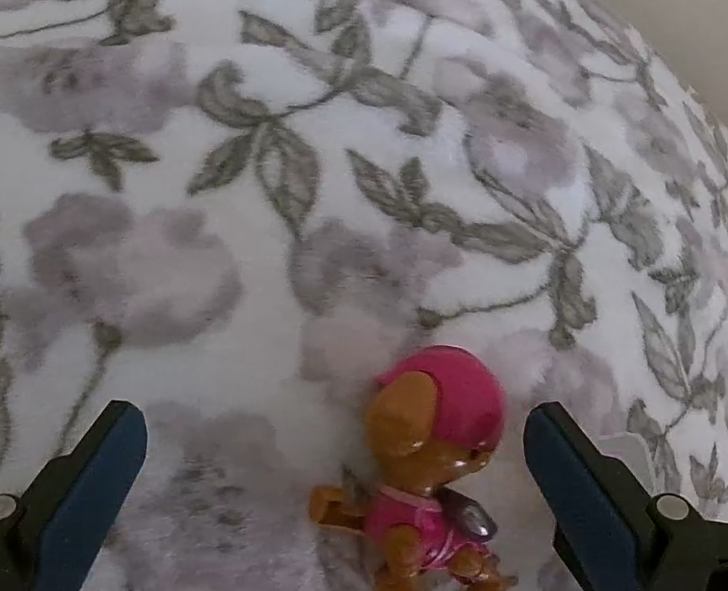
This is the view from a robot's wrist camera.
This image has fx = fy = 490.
1. distance from camera to the floral blanket at (146,141)? (in m)
0.139 metres
2. I'd like the distance from the camera to the spot at pixel (309,549). (in m)
0.129 metres
3. From the viewpoint of this shot, is the spot at pixel (95,469) under 0.2 metres away?
yep
4. Checking: how far is the spot at pixel (346,89) from my camera right now? (in m)
0.164 metres
5. Give me the range from the camera to the spot at pixel (56,545). (in m)
0.062 metres
6. In this picture, how far from the camera is the spot at pixel (446,262)? (in m)
0.167 metres
